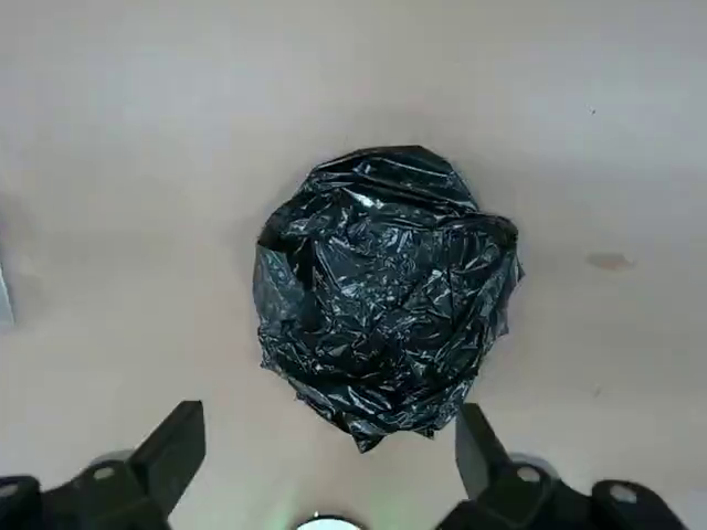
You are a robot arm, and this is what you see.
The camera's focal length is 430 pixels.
The black bag at column 387, row 293 is located 0.415 meters from the end effector's fingertips.
